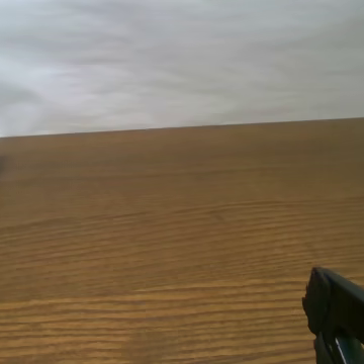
**Identify the one closer to the camera: the spot at pixel (19, 277) or the table located at (227, 223).
(A) the spot at pixel (19, 277)
(B) the table located at (227, 223)**
(A) the spot at pixel (19, 277)

**Checking: how far is the table located at (227, 223) from the spot at pixel (19, 277)?
(A) 166 mm
(B) 496 mm
(C) 345 mm
(D) 239 mm**
(D) 239 mm

**how far away is the spot at pixel (203, 154) from the camera in this shot
(A) 558 mm
(B) 2636 mm
(C) 1213 mm
(D) 5729 mm**
(A) 558 mm

**Between the spot at pixel (169, 129) and the spot at pixel (185, 189), which is at greater depth?
(A) the spot at pixel (185, 189)
(B) the spot at pixel (169, 129)**
(B) the spot at pixel (169, 129)

**does the camera sit more than 1300 mm from the spot at pixel (70, 90)
(A) Yes
(B) No**
(B) No

**Depth to the spot at pixel (314, 31), please.
(A) 204 mm
(B) 1042 mm
(C) 352 mm
(D) 605 mm**
(D) 605 mm

**How far into the scene is the spot at pixel (147, 160), counting from the camera?
(A) 532 mm
(B) 1092 mm**
(A) 532 mm

